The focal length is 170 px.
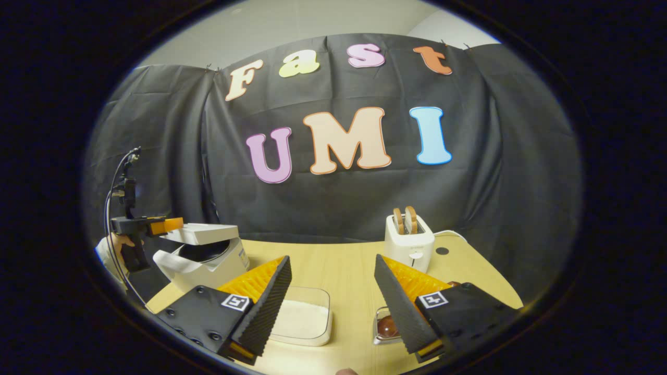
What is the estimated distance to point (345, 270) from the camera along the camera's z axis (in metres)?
0.507

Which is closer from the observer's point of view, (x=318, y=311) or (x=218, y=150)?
(x=318, y=311)

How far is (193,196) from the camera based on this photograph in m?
0.687

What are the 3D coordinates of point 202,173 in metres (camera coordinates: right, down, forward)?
(-0.754, -0.123, 0.760)

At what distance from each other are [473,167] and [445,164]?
0.540ft

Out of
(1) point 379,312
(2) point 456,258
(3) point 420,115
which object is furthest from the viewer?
(3) point 420,115

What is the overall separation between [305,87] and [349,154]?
1.459ft

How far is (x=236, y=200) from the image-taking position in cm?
83.4

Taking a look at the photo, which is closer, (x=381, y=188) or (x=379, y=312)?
(x=379, y=312)

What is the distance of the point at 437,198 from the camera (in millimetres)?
665

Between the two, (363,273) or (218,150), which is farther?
(218,150)

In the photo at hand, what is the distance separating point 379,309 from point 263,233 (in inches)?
29.99

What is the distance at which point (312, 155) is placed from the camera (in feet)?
2.384

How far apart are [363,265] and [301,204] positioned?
442mm

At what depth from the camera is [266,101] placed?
707 mm

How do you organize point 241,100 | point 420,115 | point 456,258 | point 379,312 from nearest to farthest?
1. point 379,312
2. point 456,258
3. point 420,115
4. point 241,100

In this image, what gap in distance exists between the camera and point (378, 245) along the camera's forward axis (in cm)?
63.9

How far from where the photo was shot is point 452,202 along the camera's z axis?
64.7 centimetres

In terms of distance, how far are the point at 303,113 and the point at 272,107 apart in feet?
0.599

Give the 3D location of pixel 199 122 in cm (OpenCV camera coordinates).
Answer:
(-81.0, -48.1, 68.9)

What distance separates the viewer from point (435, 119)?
60.0cm

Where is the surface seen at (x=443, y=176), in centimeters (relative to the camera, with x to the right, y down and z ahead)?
(50.2, -8.0, 64.2)

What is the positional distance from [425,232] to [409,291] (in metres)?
0.396
